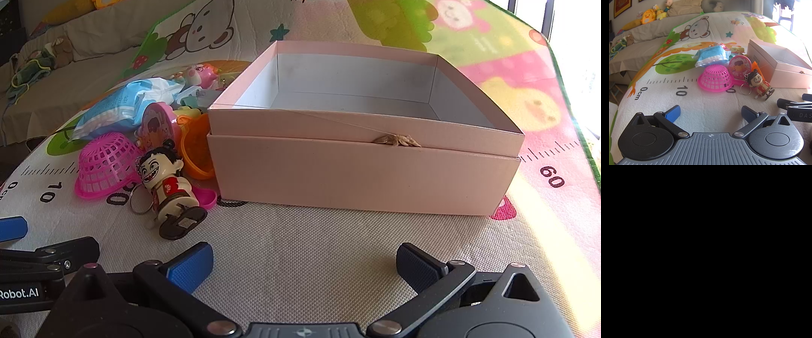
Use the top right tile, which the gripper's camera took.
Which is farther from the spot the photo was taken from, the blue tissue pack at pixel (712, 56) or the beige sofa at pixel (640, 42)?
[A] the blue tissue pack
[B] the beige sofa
B
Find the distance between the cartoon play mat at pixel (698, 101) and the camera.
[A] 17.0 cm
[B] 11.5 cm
A
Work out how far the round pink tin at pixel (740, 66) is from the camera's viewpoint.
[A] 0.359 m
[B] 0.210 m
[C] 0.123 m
B
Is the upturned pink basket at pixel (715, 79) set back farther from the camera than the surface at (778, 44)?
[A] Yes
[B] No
B
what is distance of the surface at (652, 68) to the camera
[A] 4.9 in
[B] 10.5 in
B
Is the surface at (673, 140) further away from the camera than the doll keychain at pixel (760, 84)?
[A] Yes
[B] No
B
